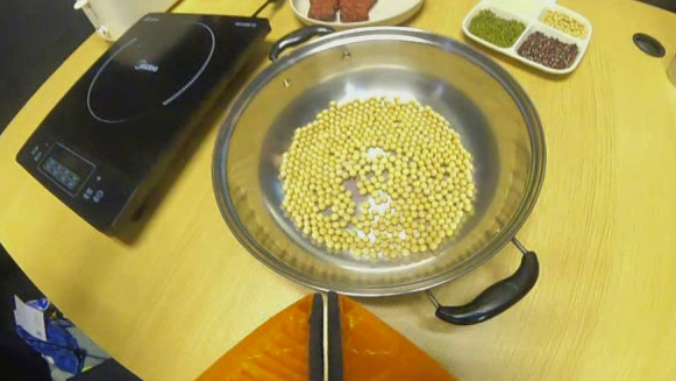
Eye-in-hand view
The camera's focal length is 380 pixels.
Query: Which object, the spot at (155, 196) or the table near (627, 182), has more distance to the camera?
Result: The spot at (155, 196).
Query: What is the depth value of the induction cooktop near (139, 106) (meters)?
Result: ~0.379 meters.
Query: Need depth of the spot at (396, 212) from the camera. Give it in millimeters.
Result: ~316 millimeters.
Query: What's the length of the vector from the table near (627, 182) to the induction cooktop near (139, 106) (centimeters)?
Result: ~53.6 centimeters.
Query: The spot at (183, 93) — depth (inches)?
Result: ~14.9 inches.
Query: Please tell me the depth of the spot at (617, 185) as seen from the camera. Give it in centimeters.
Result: ~29.1 centimeters.
